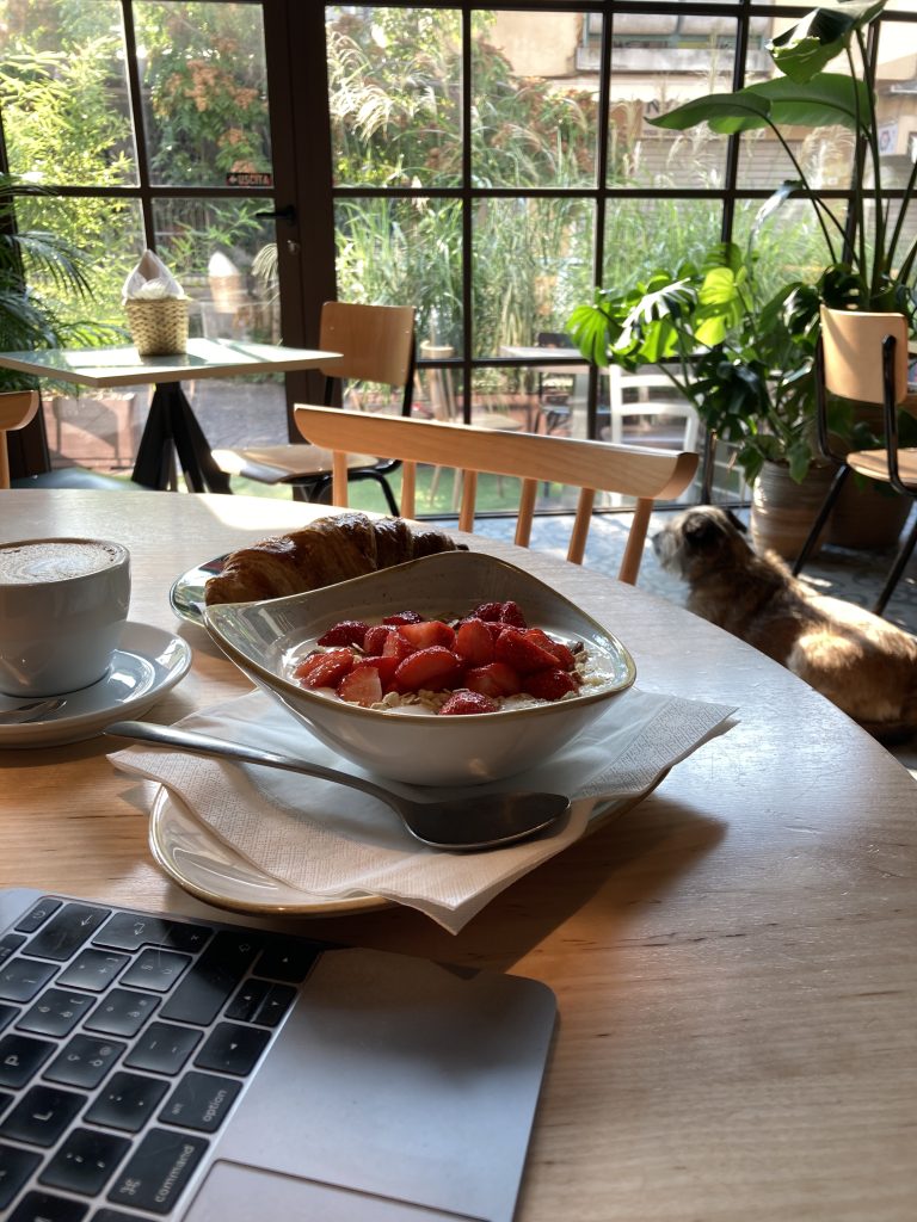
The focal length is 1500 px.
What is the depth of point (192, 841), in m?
0.49
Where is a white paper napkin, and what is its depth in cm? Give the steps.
Location: (373, 829)
Opposite edges: (118, 766), (730, 722)
Span in the image = sqrt((730 - 118)**2 + (766 - 722)**2) = 614 px
Real span ~ 20.6 cm
Distance from the camera = focal length * real span / span in the image = 1500 * 20.6 / 614 = 50.3 cm
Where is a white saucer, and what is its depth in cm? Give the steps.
Location: (231, 869)
Opposite edges: (149, 832), (389, 906)
Span in the image = sqrt((389 - 149)**2 + (906 - 832)**2) = 251 px
Real span ~ 7.9 cm
Distance from the camera = focal length * real span / span in the image = 1500 * 7.9 / 251 = 47.2 cm
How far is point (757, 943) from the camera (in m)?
0.46
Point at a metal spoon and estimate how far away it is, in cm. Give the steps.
Location: (417, 816)
Opposite edges: (105, 728), (557, 820)
Span in the image = sqrt((557 - 105)**2 + (820 - 728)**2) = 461 px
Real span ~ 14.9 cm
Distance from the camera = focal length * real span / span in the image = 1500 * 14.9 / 461 = 48.5 cm
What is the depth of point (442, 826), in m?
0.48
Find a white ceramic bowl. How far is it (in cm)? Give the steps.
Location: (420, 734)
Opposite edges: (211, 635), (622, 691)
Span in the image = sqrt((622 - 211)**2 + (691 - 635)**2) = 415 px
Real span ~ 14.3 cm
Distance from the camera = focal length * real span / span in the image = 1500 * 14.3 / 415 = 51.7 cm
